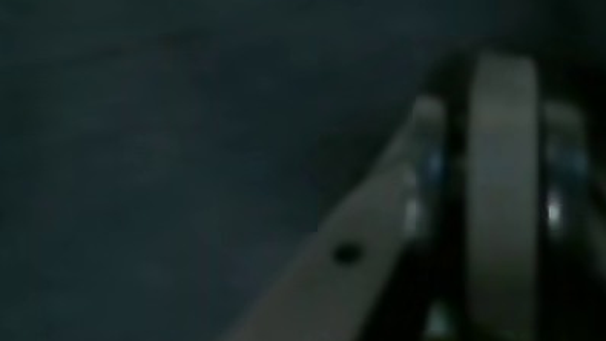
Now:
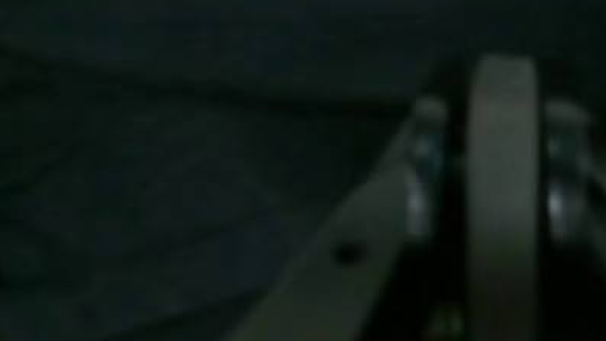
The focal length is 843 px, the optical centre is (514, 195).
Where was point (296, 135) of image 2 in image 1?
out of view
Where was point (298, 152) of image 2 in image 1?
out of view
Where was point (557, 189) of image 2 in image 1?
on the gripper
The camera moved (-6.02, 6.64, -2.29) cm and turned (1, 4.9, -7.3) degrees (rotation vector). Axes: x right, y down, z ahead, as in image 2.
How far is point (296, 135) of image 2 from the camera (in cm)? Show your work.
In image 1: out of view, so can't triangulate
Depth by eye ≈ 19.7 cm
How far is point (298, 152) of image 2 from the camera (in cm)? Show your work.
In image 1: out of view, so can't triangulate
Depth by eye ≈ 19.8 cm
